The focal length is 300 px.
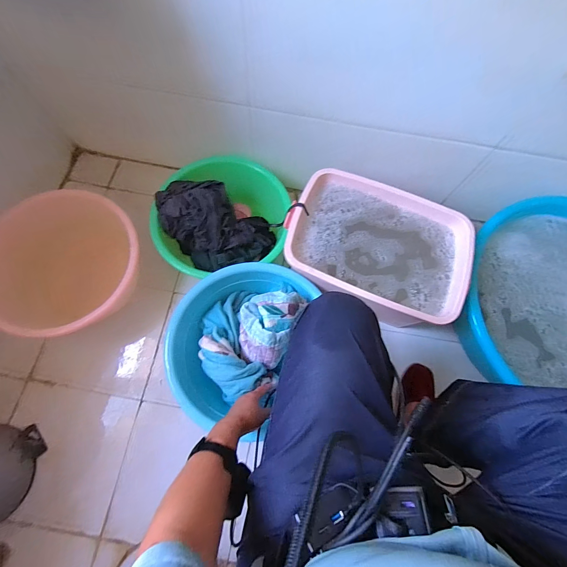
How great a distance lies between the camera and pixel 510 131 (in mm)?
680

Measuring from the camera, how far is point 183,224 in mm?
798

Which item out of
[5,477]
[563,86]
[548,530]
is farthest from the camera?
[5,477]

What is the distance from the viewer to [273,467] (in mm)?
397

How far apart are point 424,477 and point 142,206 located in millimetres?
1081

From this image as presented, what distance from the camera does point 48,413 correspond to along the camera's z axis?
29.14 inches

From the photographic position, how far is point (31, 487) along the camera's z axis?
0.679 metres

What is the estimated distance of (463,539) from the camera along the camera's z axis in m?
0.283

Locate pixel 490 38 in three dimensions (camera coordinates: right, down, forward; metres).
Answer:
(0.394, -0.466, 0.572)

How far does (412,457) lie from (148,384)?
657 millimetres

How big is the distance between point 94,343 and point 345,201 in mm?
829

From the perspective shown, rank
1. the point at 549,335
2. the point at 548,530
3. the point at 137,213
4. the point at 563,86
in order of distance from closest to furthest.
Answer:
the point at 548,530 → the point at 563,86 → the point at 549,335 → the point at 137,213

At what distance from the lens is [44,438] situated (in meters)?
0.723

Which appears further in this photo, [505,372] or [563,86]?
[505,372]

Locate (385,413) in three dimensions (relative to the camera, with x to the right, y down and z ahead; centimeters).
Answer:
(14.1, 17.9, 41.4)

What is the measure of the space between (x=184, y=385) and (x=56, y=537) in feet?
1.432

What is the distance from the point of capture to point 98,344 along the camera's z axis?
35.78 inches

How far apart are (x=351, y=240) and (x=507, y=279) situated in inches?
17.22

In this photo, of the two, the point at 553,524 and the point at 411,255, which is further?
the point at 411,255

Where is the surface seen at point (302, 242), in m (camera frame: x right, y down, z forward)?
(0.046, -0.099, 0.733)

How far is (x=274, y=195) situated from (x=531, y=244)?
0.715 meters

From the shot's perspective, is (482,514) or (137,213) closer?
(482,514)

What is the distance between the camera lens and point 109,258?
111.4 centimetres
